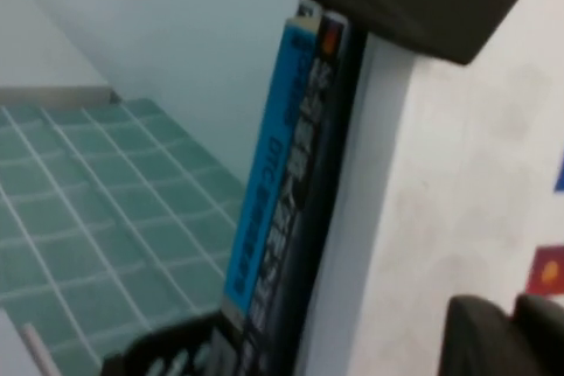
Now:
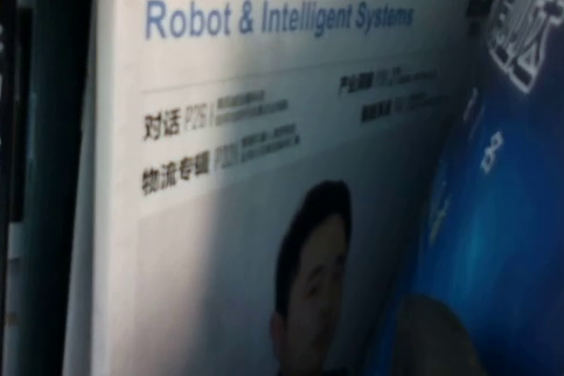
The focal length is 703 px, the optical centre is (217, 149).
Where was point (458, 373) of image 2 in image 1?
on the gripper
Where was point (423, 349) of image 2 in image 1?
on the gripper
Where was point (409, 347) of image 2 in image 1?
on the gripper
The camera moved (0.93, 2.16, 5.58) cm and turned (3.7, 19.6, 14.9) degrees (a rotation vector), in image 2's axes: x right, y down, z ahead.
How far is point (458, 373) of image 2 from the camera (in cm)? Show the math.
In image 1: it moves with the camera, so can't triangulate
Depth by eye ≈ 8.7 cm
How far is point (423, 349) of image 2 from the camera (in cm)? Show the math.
In image 1: it moves with the camera, so can't triangulate
Depth by eye ≈ 9.2 cm
